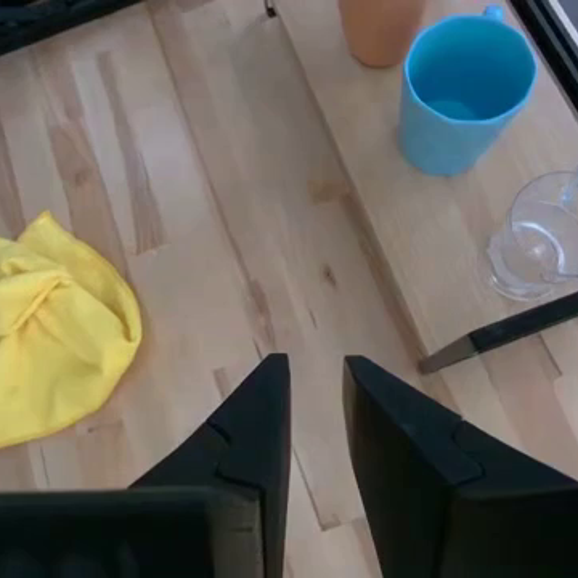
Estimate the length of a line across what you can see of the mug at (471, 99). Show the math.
True size ≈ 8.9 cm
Endpoints: (410, 49), (507, 128)
Size in pixels = √((507 − 410)² + (128 − 49)²) = 125 px
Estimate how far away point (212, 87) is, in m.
0.534
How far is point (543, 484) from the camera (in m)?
0.061
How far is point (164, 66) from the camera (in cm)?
54.6
